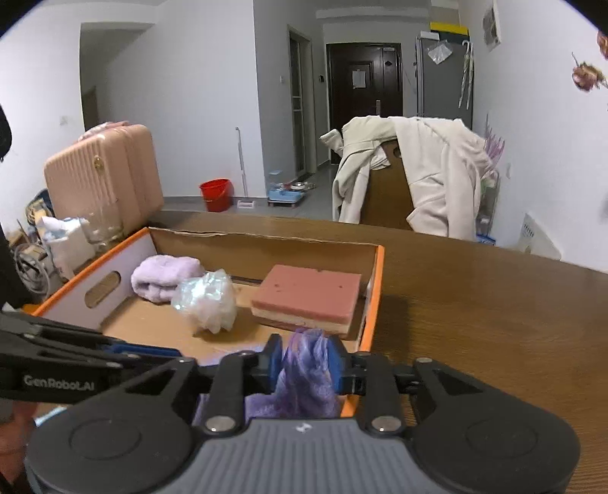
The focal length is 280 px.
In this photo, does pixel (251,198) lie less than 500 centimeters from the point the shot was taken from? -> yes
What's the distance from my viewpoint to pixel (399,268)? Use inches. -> I'd say 15 inches.
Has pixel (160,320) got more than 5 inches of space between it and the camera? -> yes
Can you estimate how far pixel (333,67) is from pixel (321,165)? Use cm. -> Straight line: 172 centimeters.
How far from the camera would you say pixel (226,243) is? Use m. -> Estimated at 0.34 meters.
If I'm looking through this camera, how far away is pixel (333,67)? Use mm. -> Approximately 3630 millimeters.
